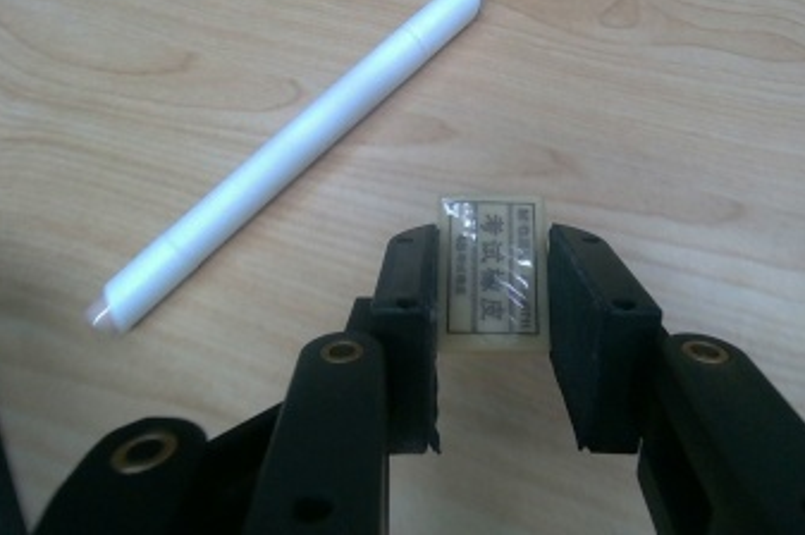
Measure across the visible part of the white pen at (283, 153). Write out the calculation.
True size ≈ 1.2 cm
Endpoints: (271, 140), (302, 173)
Size in pixels = √((302 − 271)² + (173 − 140)²) = 45 px
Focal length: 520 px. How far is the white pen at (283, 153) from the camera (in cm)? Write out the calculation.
Distance = focal length × true size ÷ size in pixels = 520 × 1.2 ÷ 45 = 13.9 cm
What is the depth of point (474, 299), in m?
0.101
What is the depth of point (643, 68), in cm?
15.8
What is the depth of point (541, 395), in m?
0.128
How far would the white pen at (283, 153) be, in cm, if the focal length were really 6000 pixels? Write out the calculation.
Distance = focal length × true size ÷ size in pixels = 6000 × 1.2 ÷ 45 = 160.0 cm
